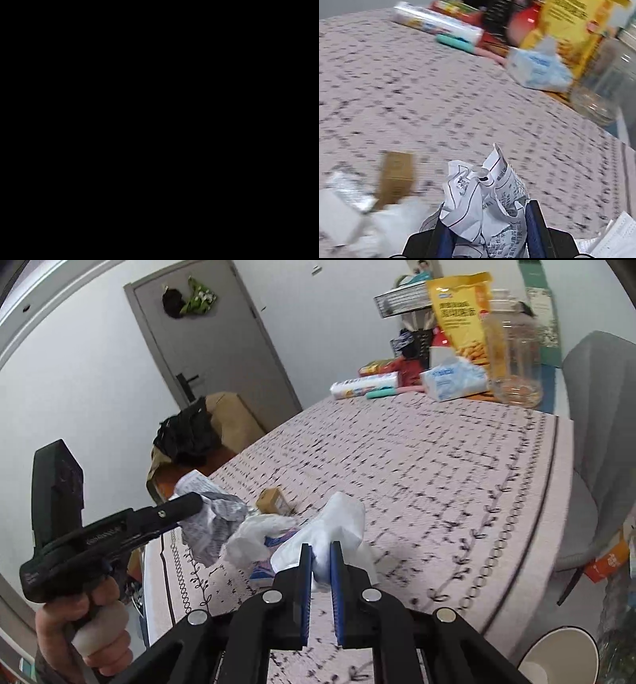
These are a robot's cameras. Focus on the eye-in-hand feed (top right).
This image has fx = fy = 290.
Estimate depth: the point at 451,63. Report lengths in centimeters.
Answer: Around 52.4 cm.
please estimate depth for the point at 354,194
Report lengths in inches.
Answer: Around 8.2 in.
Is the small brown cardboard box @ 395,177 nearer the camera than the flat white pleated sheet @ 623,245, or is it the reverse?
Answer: The flat white pleated sheet.
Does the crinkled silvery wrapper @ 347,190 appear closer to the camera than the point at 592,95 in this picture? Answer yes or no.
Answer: Yes.
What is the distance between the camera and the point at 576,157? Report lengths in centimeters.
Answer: Around 44.5 cm.
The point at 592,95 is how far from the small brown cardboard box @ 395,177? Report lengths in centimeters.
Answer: Around 49.4 cm.
